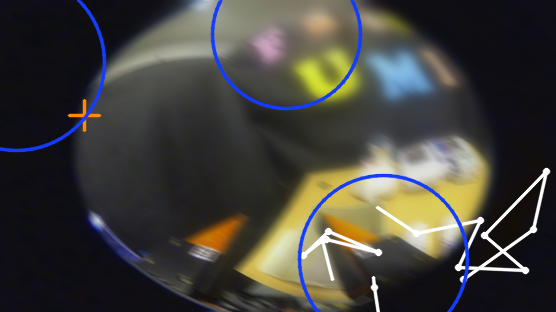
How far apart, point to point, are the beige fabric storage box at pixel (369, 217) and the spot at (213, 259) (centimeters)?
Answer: 36.5
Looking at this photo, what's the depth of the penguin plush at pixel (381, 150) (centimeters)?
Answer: 47.3
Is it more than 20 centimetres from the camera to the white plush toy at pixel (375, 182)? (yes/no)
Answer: Yes.
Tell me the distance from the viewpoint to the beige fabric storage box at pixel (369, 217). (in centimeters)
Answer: 28.9
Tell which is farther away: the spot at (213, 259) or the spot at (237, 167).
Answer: spot at (237, 167)
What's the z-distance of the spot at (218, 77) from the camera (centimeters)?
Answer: 77.2
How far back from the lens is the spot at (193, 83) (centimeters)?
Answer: 61.9
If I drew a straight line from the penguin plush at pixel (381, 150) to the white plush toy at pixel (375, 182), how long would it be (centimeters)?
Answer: 15.9
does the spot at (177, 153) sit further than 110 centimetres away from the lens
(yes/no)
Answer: No.
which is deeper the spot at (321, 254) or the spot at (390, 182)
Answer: spot at (390, 182)
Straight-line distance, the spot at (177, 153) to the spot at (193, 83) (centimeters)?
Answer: 51.1
